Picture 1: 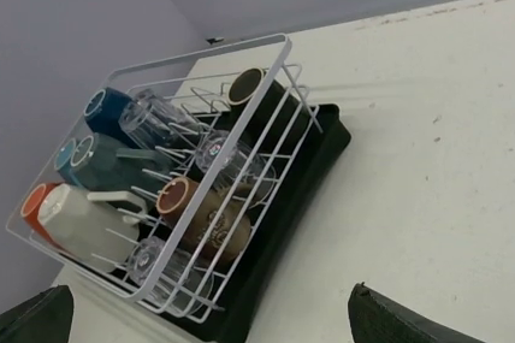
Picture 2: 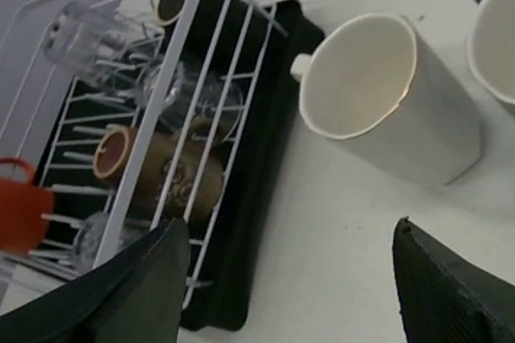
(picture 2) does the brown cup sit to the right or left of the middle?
left
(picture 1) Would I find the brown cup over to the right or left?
left
